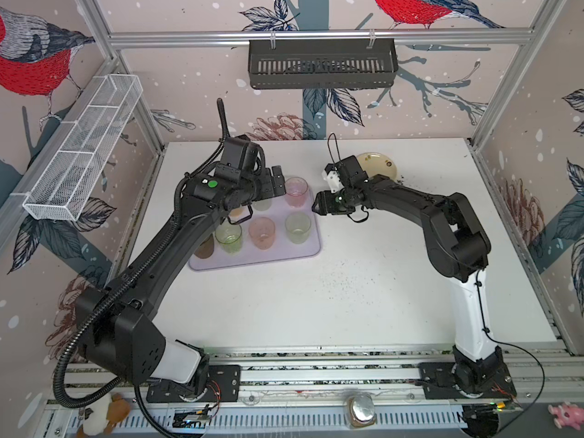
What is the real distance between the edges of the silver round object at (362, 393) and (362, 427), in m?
0.056
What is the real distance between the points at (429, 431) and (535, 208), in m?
0.649
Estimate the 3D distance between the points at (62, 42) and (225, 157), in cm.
55.5
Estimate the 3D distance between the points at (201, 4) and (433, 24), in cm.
64.4
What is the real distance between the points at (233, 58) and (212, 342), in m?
0.783
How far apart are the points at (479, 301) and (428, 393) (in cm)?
27.8
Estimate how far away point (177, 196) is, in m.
0.531
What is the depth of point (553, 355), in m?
0.810
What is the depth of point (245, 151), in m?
0.607
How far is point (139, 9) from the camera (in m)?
0.899
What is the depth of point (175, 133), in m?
1.245
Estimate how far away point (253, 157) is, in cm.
62.6
